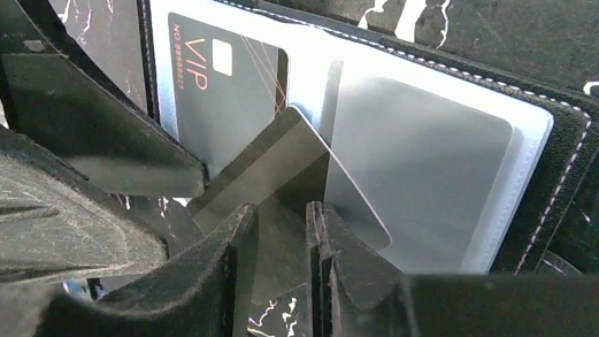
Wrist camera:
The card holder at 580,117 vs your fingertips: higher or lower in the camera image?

In the camera image, the card holder at 580,117 appears higher than the fingertips.

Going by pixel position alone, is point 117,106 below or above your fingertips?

In the frame, point 117,106 is above the fingertips.

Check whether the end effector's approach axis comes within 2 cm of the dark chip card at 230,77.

No

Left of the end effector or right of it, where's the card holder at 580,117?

Looks like right.

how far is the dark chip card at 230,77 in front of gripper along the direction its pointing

It's 1.5 in.

